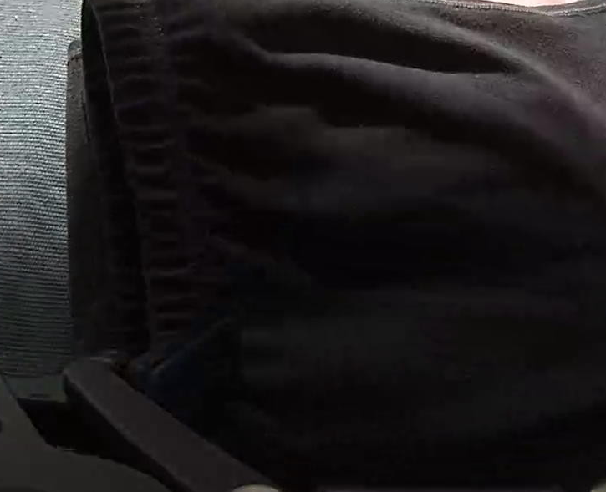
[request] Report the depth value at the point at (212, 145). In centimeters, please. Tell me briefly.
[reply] Looking through the camera, the point at (212, 145) is about 18.0 cm away.
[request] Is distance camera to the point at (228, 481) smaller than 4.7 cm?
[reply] no
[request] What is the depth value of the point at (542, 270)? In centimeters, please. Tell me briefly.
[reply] The estimated depth of the point at (542, 270) from the camera is 20.7 cm.
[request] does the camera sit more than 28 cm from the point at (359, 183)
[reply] no
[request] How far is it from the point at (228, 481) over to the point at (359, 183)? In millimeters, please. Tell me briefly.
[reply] Measured in 3D, the distance from the point at (228, 481) to the point at (359, 183) is 135 mm.
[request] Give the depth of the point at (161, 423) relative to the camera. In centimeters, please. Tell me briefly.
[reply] The range from the camera to the point at (161, 423) is 8.5 cm.
